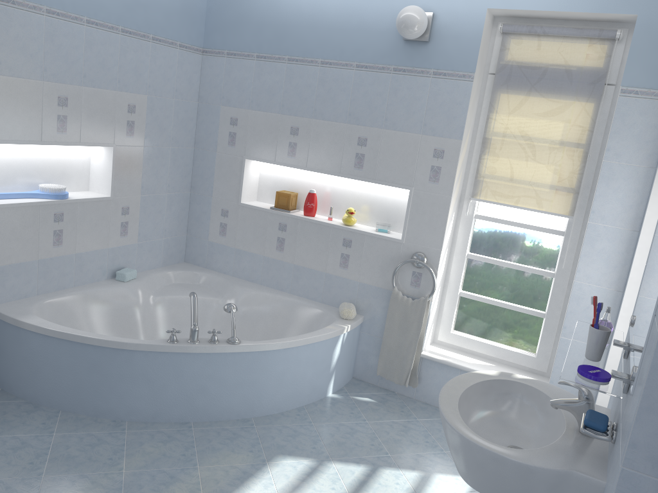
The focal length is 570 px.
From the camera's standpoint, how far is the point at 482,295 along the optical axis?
11.8ft

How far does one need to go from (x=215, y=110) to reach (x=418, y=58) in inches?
60.6

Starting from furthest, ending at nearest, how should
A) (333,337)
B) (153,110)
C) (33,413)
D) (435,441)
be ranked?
(153,110)
(333,337)
(435,441)
(33,413)

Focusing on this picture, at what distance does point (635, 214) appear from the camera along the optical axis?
2.97 meters

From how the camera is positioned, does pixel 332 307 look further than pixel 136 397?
Yes

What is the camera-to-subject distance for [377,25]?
3.48 metres

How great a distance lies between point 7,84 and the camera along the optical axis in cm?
290

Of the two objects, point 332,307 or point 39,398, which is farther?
point 332,307

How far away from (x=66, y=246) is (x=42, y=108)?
2.71ft

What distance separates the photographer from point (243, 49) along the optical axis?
3.94 meters

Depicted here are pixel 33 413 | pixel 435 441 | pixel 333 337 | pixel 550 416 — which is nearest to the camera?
pixel 550 416

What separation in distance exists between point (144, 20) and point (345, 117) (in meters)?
1.40

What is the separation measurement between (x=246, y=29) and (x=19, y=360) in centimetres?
252

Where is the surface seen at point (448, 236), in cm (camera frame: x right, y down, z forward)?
(75, -6, 355)

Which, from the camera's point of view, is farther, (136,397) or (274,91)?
(274,91)

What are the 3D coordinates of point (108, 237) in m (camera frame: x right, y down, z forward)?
(-1.43, -0.06, 3.71)

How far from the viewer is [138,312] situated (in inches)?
146

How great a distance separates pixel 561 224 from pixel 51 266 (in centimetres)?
302

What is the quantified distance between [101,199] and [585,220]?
115 inches

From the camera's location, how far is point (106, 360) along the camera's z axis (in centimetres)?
291

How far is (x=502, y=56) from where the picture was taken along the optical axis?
333 cm

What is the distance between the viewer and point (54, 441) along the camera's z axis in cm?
273

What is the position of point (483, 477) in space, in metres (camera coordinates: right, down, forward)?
(0.45, 0.68, 1.67)
